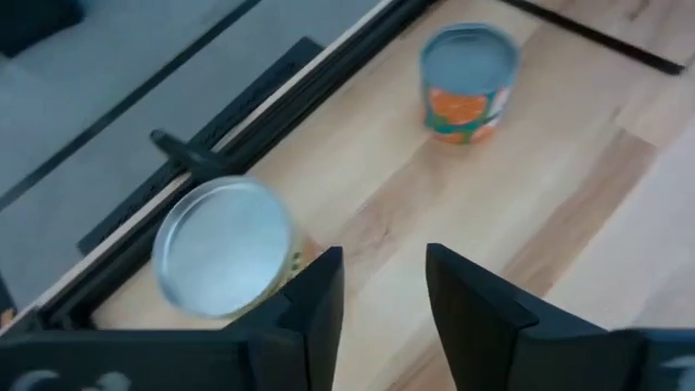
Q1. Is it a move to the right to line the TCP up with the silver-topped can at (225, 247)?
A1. nope

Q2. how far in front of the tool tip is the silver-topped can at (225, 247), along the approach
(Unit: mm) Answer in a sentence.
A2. The approach-axis offset between the TCP and the silver-topped can at (225, 247) is 64 mm.

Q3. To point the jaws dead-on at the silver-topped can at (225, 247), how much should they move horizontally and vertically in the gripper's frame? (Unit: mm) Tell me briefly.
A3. Move the gripper 75 mm left and 29 mm down.

